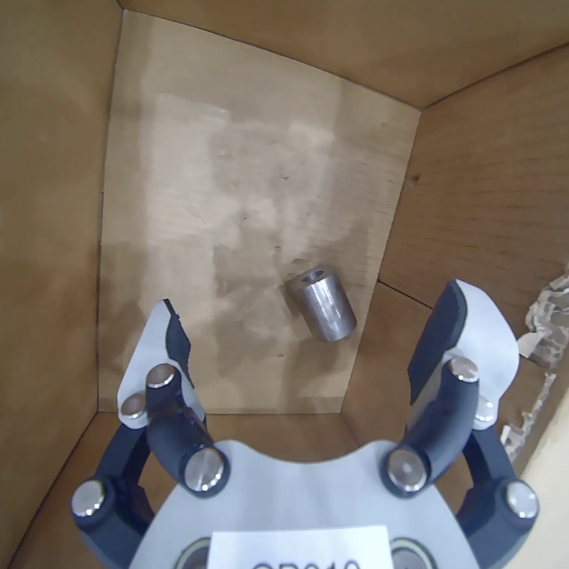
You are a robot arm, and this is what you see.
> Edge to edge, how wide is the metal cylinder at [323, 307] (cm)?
3.7 centimeters
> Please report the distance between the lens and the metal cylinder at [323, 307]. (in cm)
20.3 centimeters
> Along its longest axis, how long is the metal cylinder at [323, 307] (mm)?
59 millimeters
